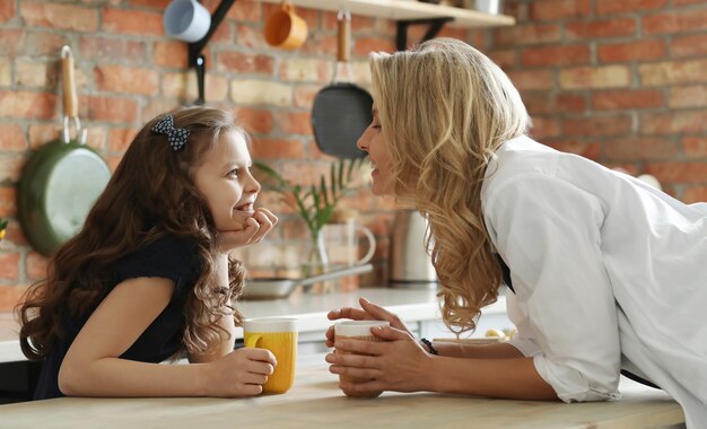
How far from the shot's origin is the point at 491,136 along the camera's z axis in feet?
5.28

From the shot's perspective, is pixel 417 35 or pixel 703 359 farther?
pixel 417 35

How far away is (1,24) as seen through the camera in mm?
2873

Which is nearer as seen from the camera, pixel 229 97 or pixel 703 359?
pixel 703 359

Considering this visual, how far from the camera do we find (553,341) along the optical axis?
1.50 meters

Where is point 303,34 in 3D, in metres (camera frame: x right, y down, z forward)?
(-0.15, -0.53, 3.37)

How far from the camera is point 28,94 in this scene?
292 centimetres

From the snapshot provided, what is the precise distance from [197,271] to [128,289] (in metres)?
0.12

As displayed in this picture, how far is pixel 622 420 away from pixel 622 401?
0.47ft

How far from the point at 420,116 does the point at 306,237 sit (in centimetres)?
201

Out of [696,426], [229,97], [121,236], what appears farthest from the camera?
[229,97]

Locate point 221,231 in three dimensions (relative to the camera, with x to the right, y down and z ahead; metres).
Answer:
(-0.22, 0.03, 1.93)

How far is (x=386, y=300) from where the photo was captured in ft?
10.5

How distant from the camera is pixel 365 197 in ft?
12.5

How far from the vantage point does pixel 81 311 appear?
1.77 metres

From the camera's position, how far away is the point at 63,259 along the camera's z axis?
1830mm

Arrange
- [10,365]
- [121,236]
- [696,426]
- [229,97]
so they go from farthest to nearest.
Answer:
[229,97] > [10,365] > [121,236] > [696,426]

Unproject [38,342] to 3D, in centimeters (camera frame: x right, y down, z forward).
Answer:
(-51, 21, 185)

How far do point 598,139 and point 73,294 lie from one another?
2.53m

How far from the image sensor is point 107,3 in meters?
3.10

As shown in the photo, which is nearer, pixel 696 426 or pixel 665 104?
pixel 696 426

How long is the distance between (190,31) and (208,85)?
234 millimetres

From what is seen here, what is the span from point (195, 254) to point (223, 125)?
275 millimetres
